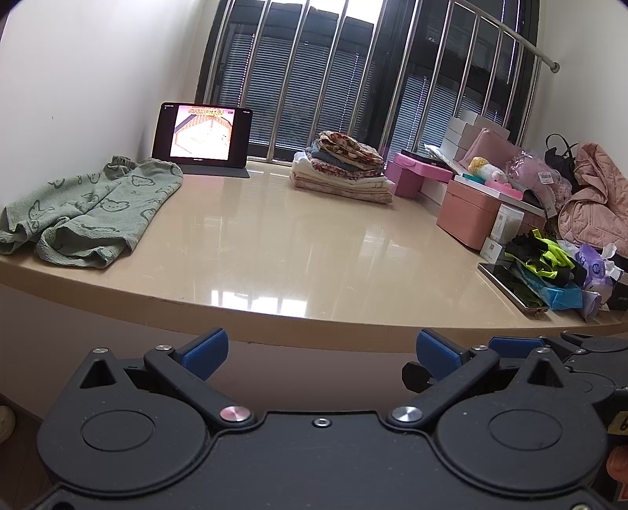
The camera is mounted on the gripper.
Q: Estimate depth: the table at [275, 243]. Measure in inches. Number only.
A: 16.5
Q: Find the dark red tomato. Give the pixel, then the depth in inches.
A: not in view
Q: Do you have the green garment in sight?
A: yes
